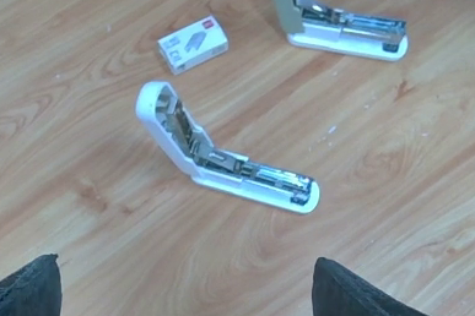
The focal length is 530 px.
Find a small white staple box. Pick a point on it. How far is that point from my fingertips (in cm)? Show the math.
Where the fingertips would meet: pixel (184, 266), depth ≈ 14.9 cm
Small white staple box: pixel (196, 43), depth ≈ 45.8 cm
Ahead = object depth - fingertip depth = 45.8 - 14.9 = 30.9 cm
Right of the fingertips ≈ 0.8 cm
Down from the fingertips ≈ -15.7 cm
Distance = sqrt(ahead^2 + right^2 + down^2) = sqrt(30.9^2 + 0.8^2 + (-15.7)^2) = 34.7 cm
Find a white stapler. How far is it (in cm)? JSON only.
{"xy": [217, 169], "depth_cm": 41.6}
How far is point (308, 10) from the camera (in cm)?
44.1
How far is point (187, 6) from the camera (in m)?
0.488
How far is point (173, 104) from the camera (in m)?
0.346
